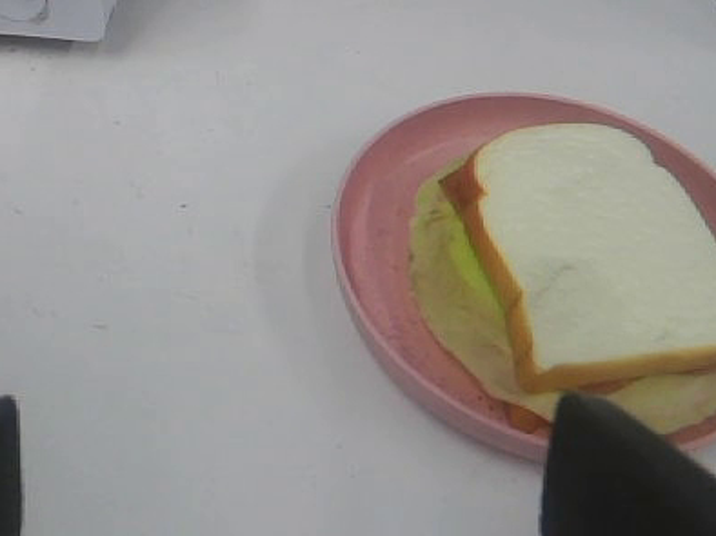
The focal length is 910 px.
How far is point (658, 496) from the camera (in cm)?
9.1
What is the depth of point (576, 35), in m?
0.574
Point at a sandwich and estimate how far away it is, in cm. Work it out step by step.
Pixel: (567, 268)
Opposite edges: (482, 148), (673, 431)
Size in pixels = sqrt((673 - 482)^2 + (431 - 148)^2) = 341 px
Actual size ≈ 14.8 cm
Depth = focal length * actual size / size in pixels = 910 * 14.8 / 341 = 39.5 cm
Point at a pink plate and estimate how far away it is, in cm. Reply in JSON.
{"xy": [438, 133], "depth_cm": 47.9}
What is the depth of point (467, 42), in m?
0.562
